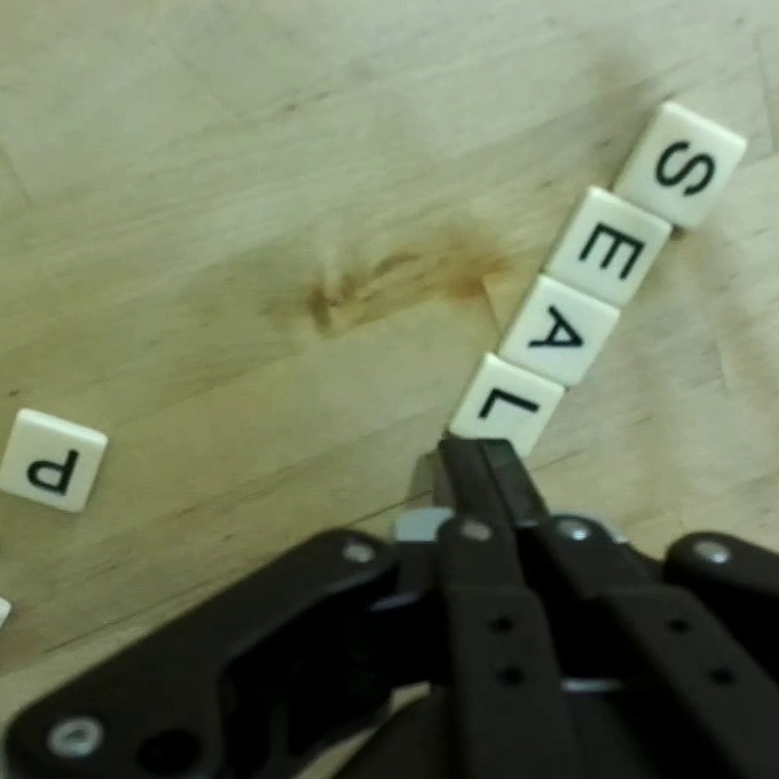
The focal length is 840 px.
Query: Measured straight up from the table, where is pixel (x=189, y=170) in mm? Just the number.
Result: 0
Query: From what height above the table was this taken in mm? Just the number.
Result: 163
